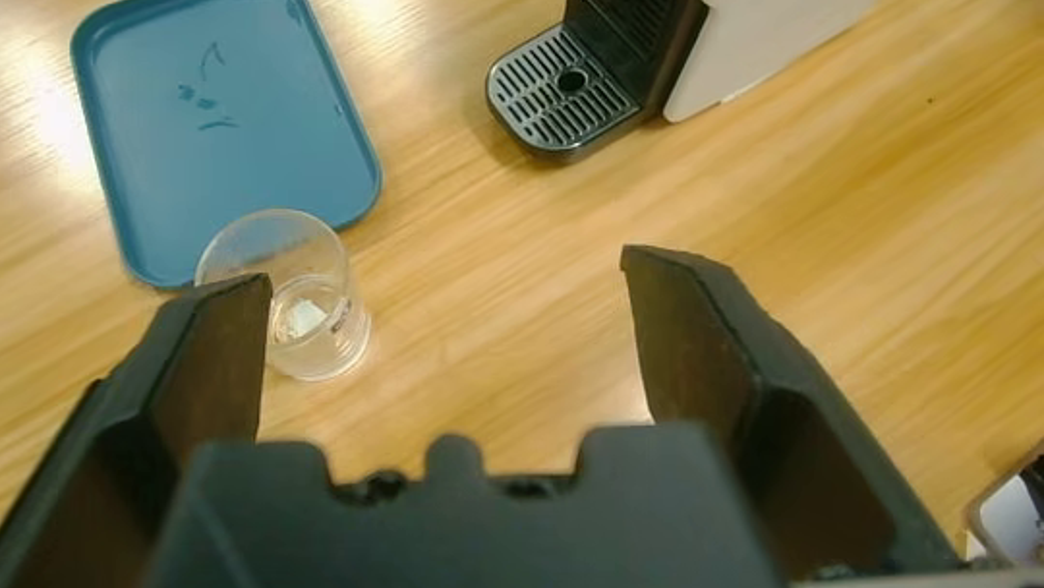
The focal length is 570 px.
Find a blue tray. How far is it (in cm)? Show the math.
Pixel: (221, 113)
Edges: (97, 163), (338, 74)
Size in pixels = √((338 − 97)² + (163 − 74)²) = 257 px
Physical size ≈ 17.3 cm
Depth = focal length × physical size ÷ size in pixels = 570 × 17.3 ÷ 257 = 38.4 cm
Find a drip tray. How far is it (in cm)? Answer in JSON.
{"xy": [551, 89], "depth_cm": 36.5}
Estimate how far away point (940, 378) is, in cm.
32.2
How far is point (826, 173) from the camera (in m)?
0.366
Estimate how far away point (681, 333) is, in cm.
10.1
